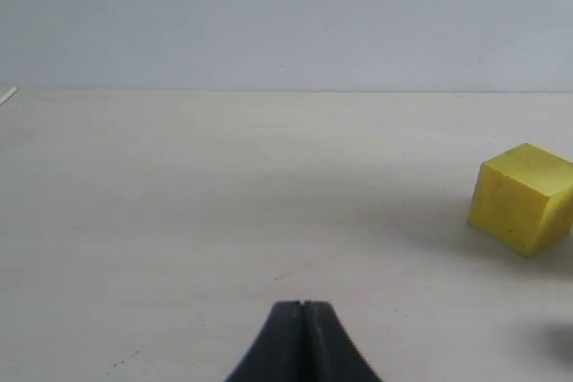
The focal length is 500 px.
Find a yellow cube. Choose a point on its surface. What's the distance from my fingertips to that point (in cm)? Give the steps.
Where the fingertips would meet: pixel (308, 338), depth ≈ 12.0 cm
Yellow cube: pixel (529, 194), depth ≈ 37.5 cm
Forward = object depth - fingertip depth = 37.5 - 12.0 = 25.5 cm
Right of the fingertips ≈ 16.7 cm
Down from the fingertips ≈ -3.9 cm
Total distance = √(forward² + right² + down²) = √(25.5² + 16.7² + (-3.9)²) = 30.7 cm
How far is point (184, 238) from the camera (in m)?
0.415
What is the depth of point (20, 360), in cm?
31.8
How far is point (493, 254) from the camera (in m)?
0.403
